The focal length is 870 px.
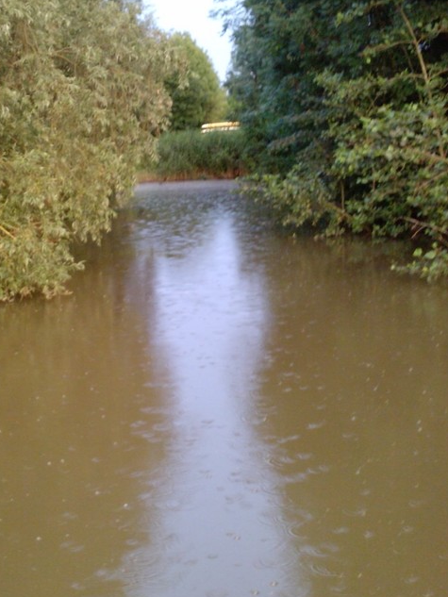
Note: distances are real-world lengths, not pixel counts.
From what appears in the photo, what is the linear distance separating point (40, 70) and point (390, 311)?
4.89 m

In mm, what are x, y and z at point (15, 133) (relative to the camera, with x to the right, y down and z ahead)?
(-2498, -1979, 10298)

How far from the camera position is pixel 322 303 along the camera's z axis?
1053cm

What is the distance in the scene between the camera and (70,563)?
4.39 meters

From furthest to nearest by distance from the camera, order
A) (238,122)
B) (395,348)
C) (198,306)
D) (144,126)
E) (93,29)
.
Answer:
(238,122) > (144,126) > (93,29) > (198,306) > (395,348)

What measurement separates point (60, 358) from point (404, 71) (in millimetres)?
7533

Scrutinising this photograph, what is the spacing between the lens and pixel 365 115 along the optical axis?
45.4ft

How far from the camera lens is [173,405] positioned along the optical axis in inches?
269

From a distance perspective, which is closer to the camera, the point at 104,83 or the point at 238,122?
the point at 104,83

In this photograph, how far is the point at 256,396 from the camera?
695 centimetres

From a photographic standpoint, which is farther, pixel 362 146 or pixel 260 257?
pixel 260 257

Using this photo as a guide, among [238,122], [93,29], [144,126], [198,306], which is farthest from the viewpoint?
[238,122]

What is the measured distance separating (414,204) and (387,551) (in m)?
7.90

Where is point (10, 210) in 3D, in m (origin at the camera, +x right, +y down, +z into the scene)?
(-2.51, -1.03, 10.15)

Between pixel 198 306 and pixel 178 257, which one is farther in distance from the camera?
pixel 178 257

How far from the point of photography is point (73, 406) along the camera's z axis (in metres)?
6.88

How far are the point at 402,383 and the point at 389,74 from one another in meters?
8.98

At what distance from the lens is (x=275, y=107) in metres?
21.0

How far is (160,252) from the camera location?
52.3 feet

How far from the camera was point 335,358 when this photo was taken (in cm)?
796

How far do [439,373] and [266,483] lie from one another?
262 cm

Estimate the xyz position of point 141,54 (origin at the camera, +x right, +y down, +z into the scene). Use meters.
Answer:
(-1.34, -3.94, 13.91)

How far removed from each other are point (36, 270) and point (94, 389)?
11.1ft
